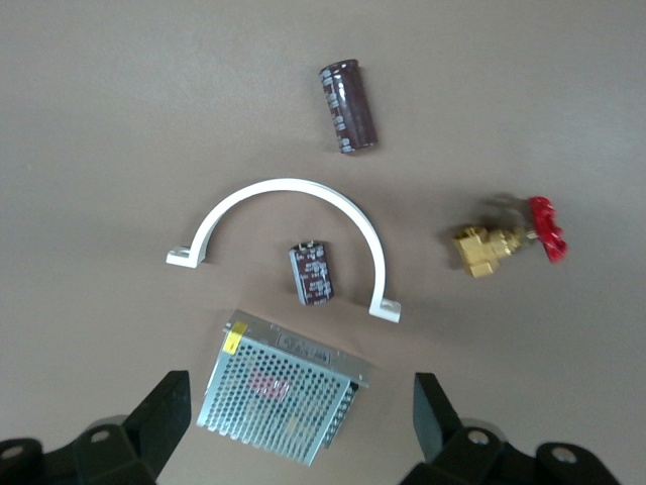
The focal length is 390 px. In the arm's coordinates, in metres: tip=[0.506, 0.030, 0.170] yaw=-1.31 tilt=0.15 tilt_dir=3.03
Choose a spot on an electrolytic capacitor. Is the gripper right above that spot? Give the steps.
Electrolytic capacitor: at (347, 107)
Spot straight below the gripper: (324, 279)
Gap right in the image ~ 0.020 m
Gap up in the image ~ 0.131 m
Image right, in the arm's axes = (cos(yaw), sin(yaw)) = (cos(-1.31), sin(-1.31)) = (0.258, -0.966)
Image up, in the arm's axes = (-sin(yaw), cos(yaw)) = (0.966, 0.258)
Move = gap right * image right + gap up * image up = 0.020 * (0.258, -0.966) + 0.131 * (0.966, 0.258) = (0.132, 0.014) m
Target = tip + move = (0.506, 0.030) + (0.132, 0.014) = (0.638, 0.044) m
Distance to move = sqrt(0.132**2 + 0.014**2) = 0.133 m
Lined up (within 0.02 m)? 0.133 >= 0.02, so no
